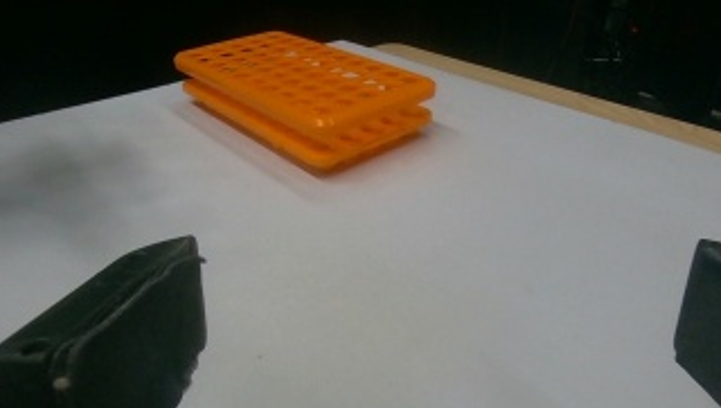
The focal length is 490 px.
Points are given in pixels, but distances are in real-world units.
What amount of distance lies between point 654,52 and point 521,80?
5.219 ft

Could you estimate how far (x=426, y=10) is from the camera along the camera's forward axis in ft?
5.48

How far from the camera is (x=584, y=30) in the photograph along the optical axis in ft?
4.86

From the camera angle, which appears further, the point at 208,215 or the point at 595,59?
the point at 595,59

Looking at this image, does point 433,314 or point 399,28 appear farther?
point 399,28

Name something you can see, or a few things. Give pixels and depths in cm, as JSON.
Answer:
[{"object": "orange rack", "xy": [307, 95], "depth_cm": 38.1}]

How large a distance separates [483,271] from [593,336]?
68mm

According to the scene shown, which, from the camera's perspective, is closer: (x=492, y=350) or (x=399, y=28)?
(x=492, y=350)

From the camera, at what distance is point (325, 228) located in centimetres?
31.5

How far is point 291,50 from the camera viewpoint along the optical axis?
0.49 m

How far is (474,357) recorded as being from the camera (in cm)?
22.1

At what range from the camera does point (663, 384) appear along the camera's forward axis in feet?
0.66

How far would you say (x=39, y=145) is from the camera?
0.44m

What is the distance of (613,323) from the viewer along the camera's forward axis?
232 mm

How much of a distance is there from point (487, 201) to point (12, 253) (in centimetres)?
30.3

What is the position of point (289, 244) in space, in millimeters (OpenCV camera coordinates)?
(-43, 25, 303)

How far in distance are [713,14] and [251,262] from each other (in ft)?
5.70

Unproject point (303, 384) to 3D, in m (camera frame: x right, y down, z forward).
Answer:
(-0.025, 0.080, 0.215)
